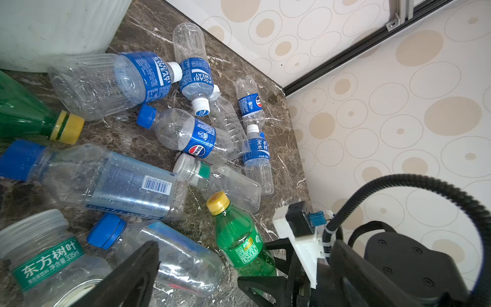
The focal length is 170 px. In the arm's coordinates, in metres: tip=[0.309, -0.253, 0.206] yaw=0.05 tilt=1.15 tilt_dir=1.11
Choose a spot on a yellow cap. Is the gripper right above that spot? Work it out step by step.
Yellow cap: at (219, 201)
Where the gripper would land: (124, 249)
Offset right in the picture ≈ 0.082 m
Offset up in the picture ≈ 0.055 m
Picture right, in the arm's axes = (cos(yaw), sin(yaw)) = (cos(0.05), sin(0.05)) = (0.999, 0.050)
Picture up, in the arm's axes = (-sin(yaw), cos(yaw)) = (-0.050, 0.999)
Move = offset right × picture right + offset up × picture up = 0.082 × (0.999, 0.050) + 0.055 × (-0.050, 0.999) = (0.079, 0.059) m
New position = tip + move = (0.309, -0.253) + (0.079, 0.059) = (0.388, -0.194) m
Length of the move = √(0.079² + 0.059²) = 0.099 m
Lined up (within 0.02 m)? 0.099 ≥ 0.02, so no
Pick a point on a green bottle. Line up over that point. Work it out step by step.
Green bottle: at (239, 241)
Where the gripper would land: (124, 249)
Offset right in the picture ≈ 0.113 m
Offset up in the picture ≈ 0.008 m
Picture right, in the arm's axes = (cos(yaw), sin(yaw)) = (cos(0.05), sin(0.05)) = (0.999, 0.050)
Picture up, in the arm's axes = (-sin(yaw), cos(yaw)) = (-0.050, 0.999)
Move = offset right × picture right + offset up × picture up = 0.113 × (0.999, 0.050) + 0.008 × (-0.050, 0.999) = (0.112, 0.014) m
New position = tip + move = (0.309, -0.253) + (0.112, 0.014) = (0.421, -0.239) m
Length of the move = √(0.112² + 0.014²) = 0.113 m
Already lined up (within 0.02 m)? 0.113 ≥ 0.02, so no
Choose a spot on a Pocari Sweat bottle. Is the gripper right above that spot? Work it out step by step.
Pocari Sweat bottle: at (188, 39)
Where the gripper would land: (124, 249)
Offset right in the picture ≈ 0.000 m
Offset up in the picture ≈ 0.325 m
Picture right, in the arm's axes = (cos(yaw), sin(yaw)) = (cos(0.05), sin(0.05)) = (0.999, 0.050)
Picture up, in the arm's axes = (-sin(yaw), cos(yaw)) = (-0.050, 0.999)
Move = offset right × picture right + offset up × picture up = 0.000 × (0.999, 0.050) + 0.325 × (-0.050, 0.999) = (-0.016, 0.325) m
New position = tip + move = (0.309, -0.253) + (-0.016, 0.325) = (0.293, 0.072) m
Length of the move = √((-0.016)² + 0.325²) = 0.325 m
Lined up (within 0.02 m)? 0.325 ≥ 0.02, so no
